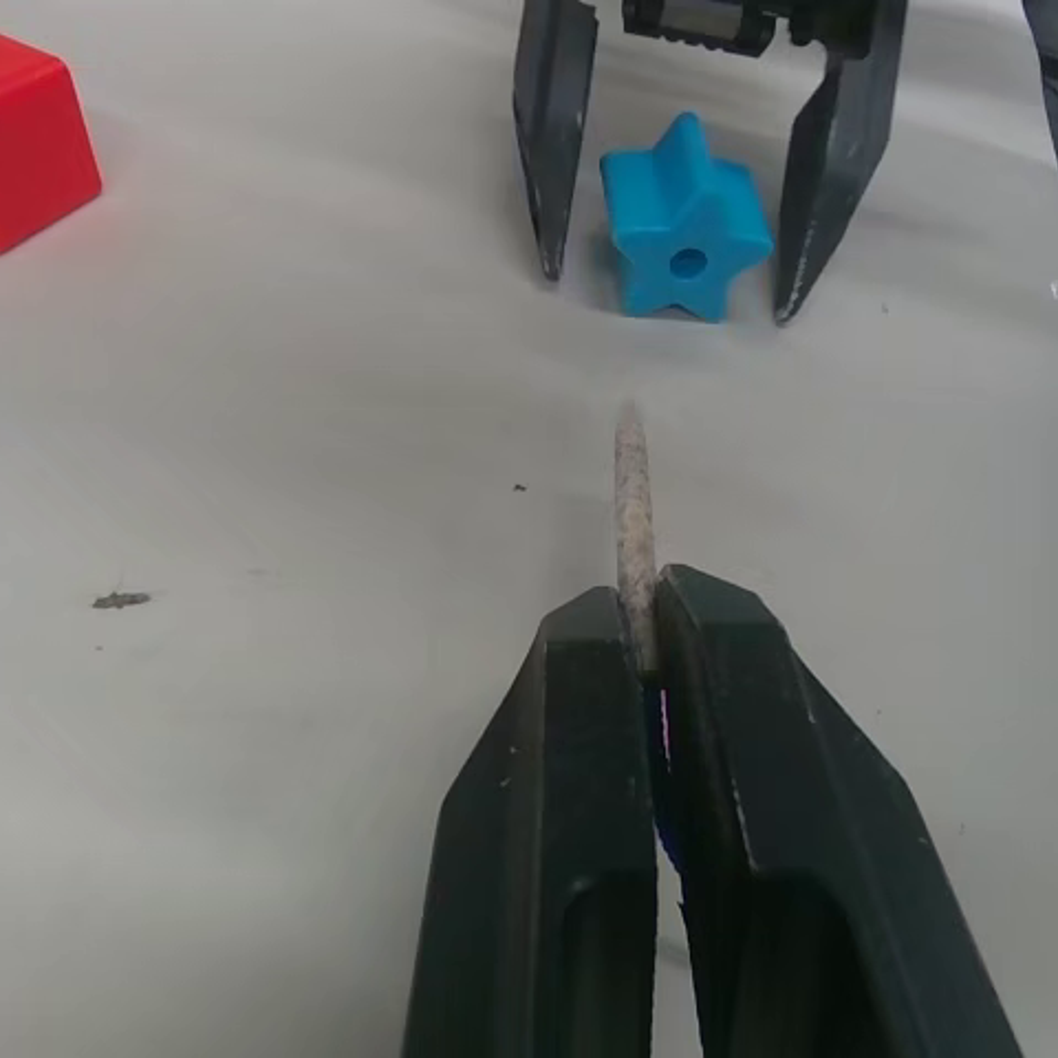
**How wide is the star block from the gripper's point of view?
[A] 3.1 cm
[B] 4.7 cm
[C] 7.2 cm
[D] 2.0 cm**
A

**How far off is the star block from whoever took this picture?
[A] 30.6 cm
[B] 56.5 cm
[C] 16.5 cm**
C

